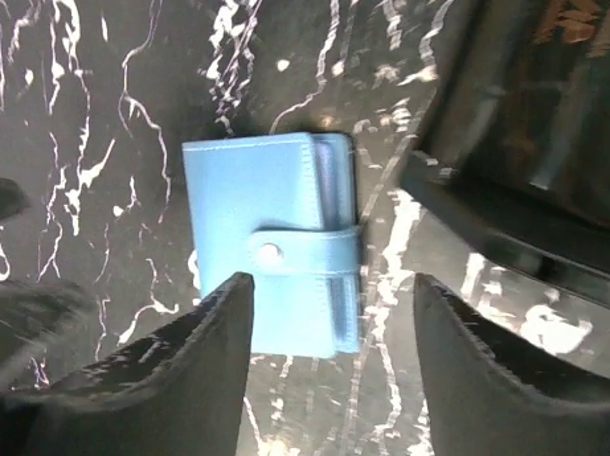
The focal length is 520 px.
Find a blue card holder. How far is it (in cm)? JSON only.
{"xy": [273, 209], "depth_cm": 23.5}
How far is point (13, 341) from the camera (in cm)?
15.3
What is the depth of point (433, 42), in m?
0.215
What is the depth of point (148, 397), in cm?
6.6
